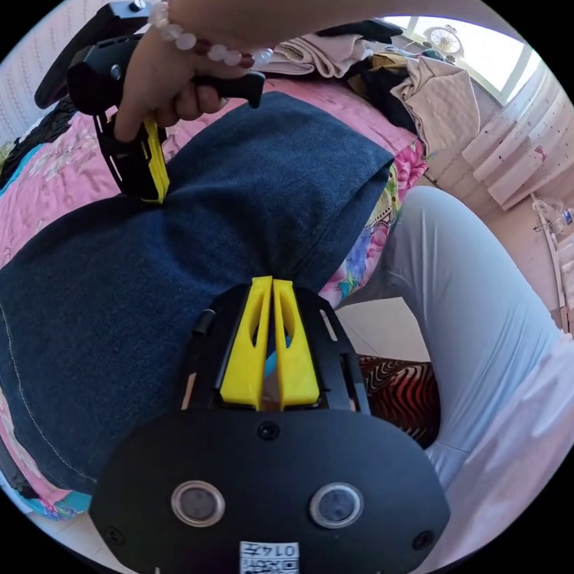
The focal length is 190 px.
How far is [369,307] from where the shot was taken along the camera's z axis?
0.85 metres

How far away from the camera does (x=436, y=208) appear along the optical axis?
24.4 cm

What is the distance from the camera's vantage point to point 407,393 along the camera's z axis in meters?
0.22

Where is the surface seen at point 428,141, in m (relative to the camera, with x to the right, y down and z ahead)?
(0.380, -0.373, 0.341)

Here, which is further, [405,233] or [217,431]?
[405,233]

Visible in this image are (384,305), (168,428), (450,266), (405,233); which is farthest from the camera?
(384,305)

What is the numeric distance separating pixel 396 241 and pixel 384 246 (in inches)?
1.19

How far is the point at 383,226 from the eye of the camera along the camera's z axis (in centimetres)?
28.6

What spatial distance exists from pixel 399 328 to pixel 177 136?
3.418 feet

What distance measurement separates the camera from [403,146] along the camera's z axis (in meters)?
0.30

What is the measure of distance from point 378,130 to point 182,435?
48.6 centimetres

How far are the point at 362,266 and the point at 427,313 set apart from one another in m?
0.12

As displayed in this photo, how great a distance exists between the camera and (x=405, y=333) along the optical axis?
0.84 m

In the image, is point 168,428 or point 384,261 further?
point 384,261

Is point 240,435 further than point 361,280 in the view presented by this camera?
No

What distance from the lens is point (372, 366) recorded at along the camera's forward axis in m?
0.32

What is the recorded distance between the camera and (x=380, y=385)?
25.5 cm

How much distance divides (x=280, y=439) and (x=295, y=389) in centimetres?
2.1

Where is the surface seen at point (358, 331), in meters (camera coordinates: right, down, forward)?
(0.307, 0.191, 0.801)

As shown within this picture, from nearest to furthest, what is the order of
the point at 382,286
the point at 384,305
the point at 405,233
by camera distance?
the point at 405,233 < the point at 382,286 < the point at 384,305

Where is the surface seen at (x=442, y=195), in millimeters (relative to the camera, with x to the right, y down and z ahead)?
(271, -152, 251)

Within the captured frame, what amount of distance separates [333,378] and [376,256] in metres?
0.28

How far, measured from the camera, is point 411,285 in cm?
27.9
